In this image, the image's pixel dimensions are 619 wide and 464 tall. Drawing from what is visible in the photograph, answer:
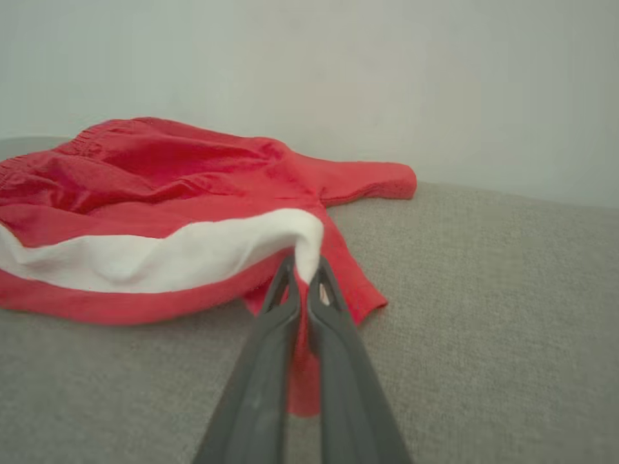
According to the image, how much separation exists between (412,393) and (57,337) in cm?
16.0

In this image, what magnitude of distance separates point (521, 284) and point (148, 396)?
19.2 centimetres

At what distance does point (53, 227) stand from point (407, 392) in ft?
0.68

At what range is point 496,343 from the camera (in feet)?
0.47

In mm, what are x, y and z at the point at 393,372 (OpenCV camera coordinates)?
(35, 60, 133)

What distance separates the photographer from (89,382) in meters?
0.13

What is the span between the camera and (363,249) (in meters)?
0.19

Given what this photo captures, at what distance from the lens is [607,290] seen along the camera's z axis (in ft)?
0.56

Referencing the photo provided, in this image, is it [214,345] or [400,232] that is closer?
[214,345]

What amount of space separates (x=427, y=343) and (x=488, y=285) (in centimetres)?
5.6

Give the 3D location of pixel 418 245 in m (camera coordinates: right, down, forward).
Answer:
(0.067, 0.008, 0.193)

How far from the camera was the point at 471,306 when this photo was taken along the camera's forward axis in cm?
15.9

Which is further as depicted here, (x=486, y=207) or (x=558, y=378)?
(x=486, y=207)

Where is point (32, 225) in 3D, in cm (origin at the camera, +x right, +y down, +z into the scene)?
(-16.4, -0.4, 18.4)

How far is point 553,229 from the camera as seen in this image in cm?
21.4

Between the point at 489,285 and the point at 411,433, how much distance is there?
0.09 m

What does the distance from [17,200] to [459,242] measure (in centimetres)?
29.0

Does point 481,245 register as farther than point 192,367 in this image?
Yes

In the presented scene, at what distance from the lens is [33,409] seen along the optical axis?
0.12m

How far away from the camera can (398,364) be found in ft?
0.45

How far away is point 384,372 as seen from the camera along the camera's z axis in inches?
5.24
